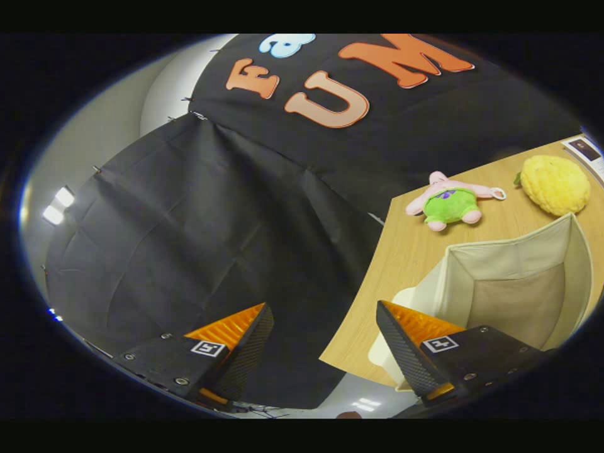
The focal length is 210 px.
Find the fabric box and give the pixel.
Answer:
(519, 283)

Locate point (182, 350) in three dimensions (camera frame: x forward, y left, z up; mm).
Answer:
(65, 57, -63)

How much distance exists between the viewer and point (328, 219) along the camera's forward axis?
106.1 centimetres

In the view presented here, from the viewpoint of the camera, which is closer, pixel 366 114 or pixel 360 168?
pixel 366 114

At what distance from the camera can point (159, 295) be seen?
0.56m

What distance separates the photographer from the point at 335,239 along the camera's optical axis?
1.09 m

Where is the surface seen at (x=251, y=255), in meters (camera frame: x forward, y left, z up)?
(0.811, 0.204, -0.134)

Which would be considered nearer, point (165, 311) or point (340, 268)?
point (165, 311)

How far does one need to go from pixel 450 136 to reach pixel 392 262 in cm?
52.4

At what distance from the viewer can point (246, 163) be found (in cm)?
93.9

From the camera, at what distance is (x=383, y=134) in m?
0.65

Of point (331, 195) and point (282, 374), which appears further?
point (331, 195)

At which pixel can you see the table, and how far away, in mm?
(412, 252), 467 mm

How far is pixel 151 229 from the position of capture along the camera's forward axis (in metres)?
0.62

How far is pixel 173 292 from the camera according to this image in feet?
1.96

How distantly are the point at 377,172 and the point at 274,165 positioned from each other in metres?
0.49

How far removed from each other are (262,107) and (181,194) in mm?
541

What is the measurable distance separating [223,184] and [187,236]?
289mm

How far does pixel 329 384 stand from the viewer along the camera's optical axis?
0.77m
